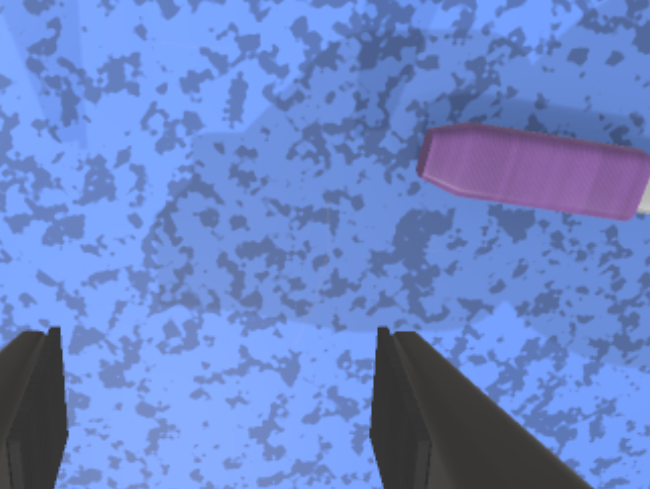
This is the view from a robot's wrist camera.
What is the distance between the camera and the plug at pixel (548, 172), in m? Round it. 0.14
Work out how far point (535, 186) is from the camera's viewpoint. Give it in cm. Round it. 14
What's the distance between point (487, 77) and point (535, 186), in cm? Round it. 2
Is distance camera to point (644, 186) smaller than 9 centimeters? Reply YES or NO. NO
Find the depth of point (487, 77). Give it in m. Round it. 0.14
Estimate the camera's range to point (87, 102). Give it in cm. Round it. 13
